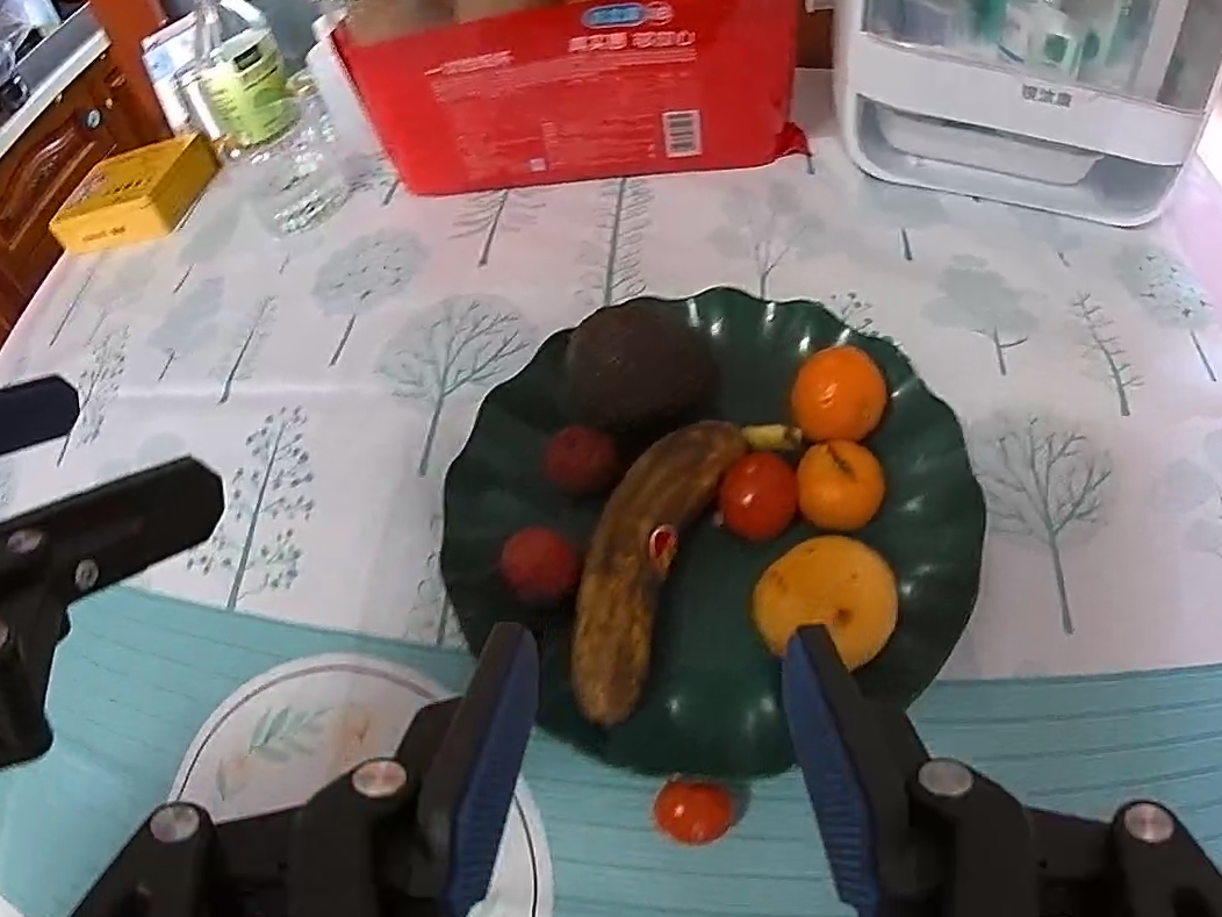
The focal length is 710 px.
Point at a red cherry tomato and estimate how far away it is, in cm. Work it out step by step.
Pixel: (756, 488)
Edges: (757, 452), (757, 541)
Apparent span = 541 − 452 = 89 px
Real span ≈ 3.8 cm
Depth = focal length × real span / apparent span = 710 × 3.8 / 89 = 30.3 cm
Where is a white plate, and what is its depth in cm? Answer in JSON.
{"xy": [297, 724], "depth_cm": 28.7}
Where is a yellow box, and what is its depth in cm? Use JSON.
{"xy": [136, 194], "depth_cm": 48.3}
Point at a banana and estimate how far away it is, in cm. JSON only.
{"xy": [671, 482], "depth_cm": 29.3}
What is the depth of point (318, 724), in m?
0.287
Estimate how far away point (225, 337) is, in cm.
42.8
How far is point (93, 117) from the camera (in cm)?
110.9
